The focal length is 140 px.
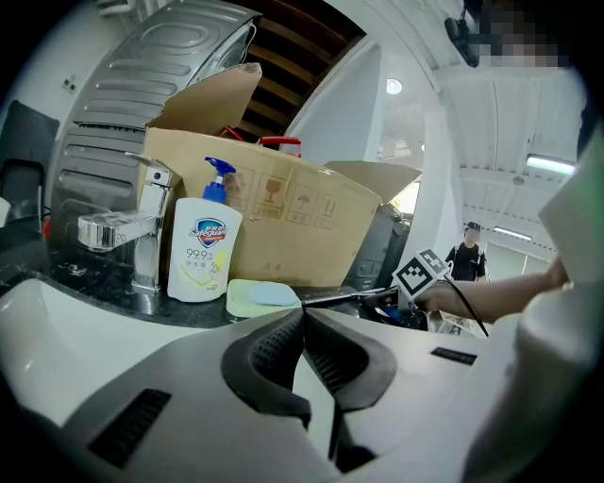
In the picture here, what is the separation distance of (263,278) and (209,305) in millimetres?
129

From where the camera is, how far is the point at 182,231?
0.146 metres

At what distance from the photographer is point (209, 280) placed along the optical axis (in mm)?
181

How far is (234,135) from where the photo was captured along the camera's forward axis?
1.513ft

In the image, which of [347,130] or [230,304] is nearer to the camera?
[230,304]

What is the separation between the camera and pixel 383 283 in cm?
134.6

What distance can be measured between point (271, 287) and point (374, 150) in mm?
851

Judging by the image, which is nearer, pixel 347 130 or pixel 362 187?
pixel 362 187

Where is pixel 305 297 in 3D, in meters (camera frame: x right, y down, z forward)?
(0.006, 0.128, 0.308)

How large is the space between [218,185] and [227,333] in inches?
7.21

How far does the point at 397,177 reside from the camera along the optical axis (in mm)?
430

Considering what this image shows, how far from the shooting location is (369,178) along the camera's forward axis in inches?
19.61

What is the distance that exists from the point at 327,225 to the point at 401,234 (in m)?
1.488

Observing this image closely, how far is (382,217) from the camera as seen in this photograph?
1.015m

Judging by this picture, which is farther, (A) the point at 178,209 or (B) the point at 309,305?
(B) the point at 309,305

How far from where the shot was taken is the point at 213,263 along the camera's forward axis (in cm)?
18.1

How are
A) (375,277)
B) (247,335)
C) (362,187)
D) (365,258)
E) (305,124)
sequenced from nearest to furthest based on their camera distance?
(247,335) < (362,187) < (365,258) < (375,277) < (305,124)

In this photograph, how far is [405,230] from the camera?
4.527 feet

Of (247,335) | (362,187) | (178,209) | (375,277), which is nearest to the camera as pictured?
(247,335)

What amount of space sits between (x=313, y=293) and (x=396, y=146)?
7.532 ft

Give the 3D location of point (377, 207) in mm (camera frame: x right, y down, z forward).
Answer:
(201, -92, 356)

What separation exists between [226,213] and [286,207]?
0.107m

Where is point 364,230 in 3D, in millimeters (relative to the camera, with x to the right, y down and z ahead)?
(171, -28, 375)
